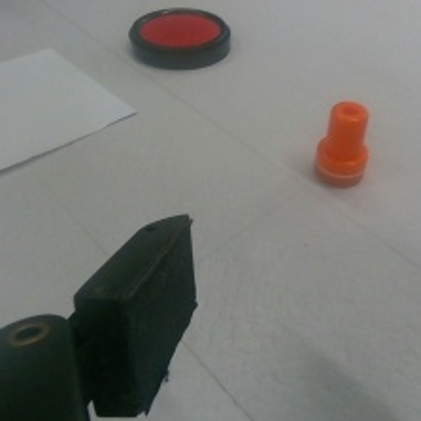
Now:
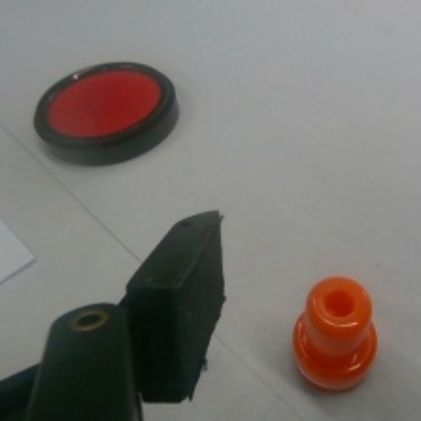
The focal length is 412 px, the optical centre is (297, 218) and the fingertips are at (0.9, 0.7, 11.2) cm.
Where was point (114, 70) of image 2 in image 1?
[191, 14]
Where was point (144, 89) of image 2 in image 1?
[212, 27]
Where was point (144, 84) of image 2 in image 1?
[209, 25]
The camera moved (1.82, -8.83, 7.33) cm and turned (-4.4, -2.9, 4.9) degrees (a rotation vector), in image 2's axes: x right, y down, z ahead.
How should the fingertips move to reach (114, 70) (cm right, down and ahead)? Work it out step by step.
In image 1: (191, 14)
Lens distortion: small
Corrected for the turn = (191, 14) rotated by (4.4, 2.9, -4.9) degrees = (190, -15)
Disparity in y = -15 - 70 = -85 px
Pixels from centre = -15 - 218 = -233 px
Depth = (focal length · move down - pixels from centre · move ahead) / disparity = (412 · (-8.83) - (-233) · 7.33) / (-85) = (-3637.96 - (-1707.89)) / (-85) = -1930.07 / (-85) = 22.7 cm
Right of the camera = (x - centre x) · depth / focal length = (114 - 297) · 22.7 / 412 = -10.1 cm
Down from the camera = (y - centre y) · depth / focal length = (70 - 218) · 22.7 / 412 = -8.2 cm
Offset = (right, down, depth) - fingertips = (-10.1, -8.2, 22.7) - (0.9, 0.7, 11.2) = (-11.0, -8.9, 11.5) cm
Between the fingers? no
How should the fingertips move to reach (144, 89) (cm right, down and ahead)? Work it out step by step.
In image 1: (212, 27)
Lens distortion: small
Corrected for the turn = (212, 27) rotated by (4.4, 2.9, -4.9) degrees = (213, -3)
Disparity in y = -3 - 89 = -92 px
Pixels from centre = -3 - 218 = -221 px
Depth = (focal length · move down - pixels from centre · move ahead) / disparity = (412 · (-8.83) - (-221) · 7.33) / (-92) = (-3637.96 - (-1619.93)) / (-92) = -2018.03 / (-92) = 21.9 cm
Right of the camera = (x - centre x) · depth / focal length = (144 - 297) · 21.9 / 412 = -8.1 cm
Down from the camera = (y - centre y) · depth / focal length = (89 - 218) · 21.9 / 412 = -6.9 cm
Offset = (right, down, depth) - fingertips = (-8.1, -6.9, 21.9) - (0.9, 0.7, 11.2) = (-9.0, -7.6, 10.7) cm
Between the fingers? no
